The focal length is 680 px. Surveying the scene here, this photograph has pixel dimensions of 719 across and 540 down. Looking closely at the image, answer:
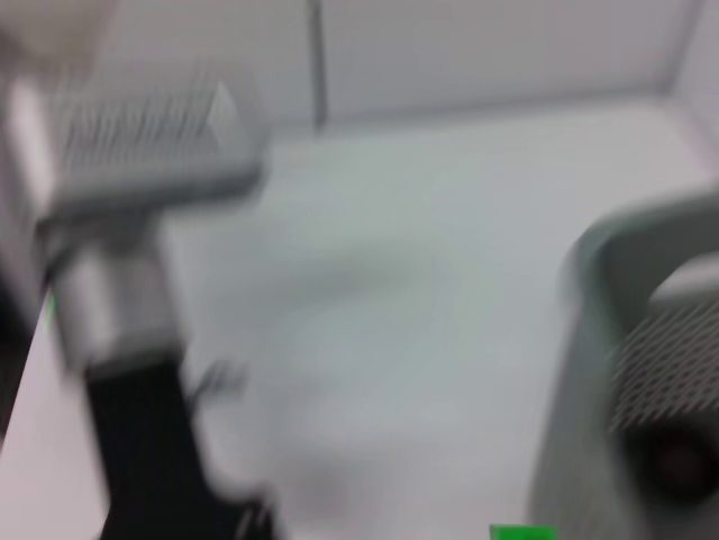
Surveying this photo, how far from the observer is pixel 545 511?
0.389 m

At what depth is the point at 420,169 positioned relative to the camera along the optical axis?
24.13 inches

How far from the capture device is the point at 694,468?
1.353ft

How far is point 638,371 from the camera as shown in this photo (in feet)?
1.293

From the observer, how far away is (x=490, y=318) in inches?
19.66

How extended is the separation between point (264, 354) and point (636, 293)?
0.259m

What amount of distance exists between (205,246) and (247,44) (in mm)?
192

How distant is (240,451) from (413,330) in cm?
14.8

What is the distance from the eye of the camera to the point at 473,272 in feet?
1.735

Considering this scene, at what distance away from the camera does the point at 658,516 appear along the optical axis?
399 mm

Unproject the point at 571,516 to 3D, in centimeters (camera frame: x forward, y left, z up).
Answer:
(33.8, -10.1, -12.0)

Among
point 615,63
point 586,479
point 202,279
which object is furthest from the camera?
point 615,63

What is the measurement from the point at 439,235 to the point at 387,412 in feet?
0.552

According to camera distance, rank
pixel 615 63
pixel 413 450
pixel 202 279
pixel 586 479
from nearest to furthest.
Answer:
pixel 586 479
pixel 413 450
pixel 202 279
pixel 615 63

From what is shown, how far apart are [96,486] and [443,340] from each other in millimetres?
247

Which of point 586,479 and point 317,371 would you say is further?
point 317,371

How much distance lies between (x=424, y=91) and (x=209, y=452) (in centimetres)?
40.3

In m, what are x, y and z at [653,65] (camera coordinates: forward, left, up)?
(0.680, -0.283, 0.206)

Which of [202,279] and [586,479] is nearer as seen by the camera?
[586,479]

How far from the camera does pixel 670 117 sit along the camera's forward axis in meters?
0.651

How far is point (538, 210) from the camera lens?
1.875 ft

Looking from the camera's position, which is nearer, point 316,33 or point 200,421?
point 200,421

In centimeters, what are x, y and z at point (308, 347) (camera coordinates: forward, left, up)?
(49.0, 4.2, -5.3)
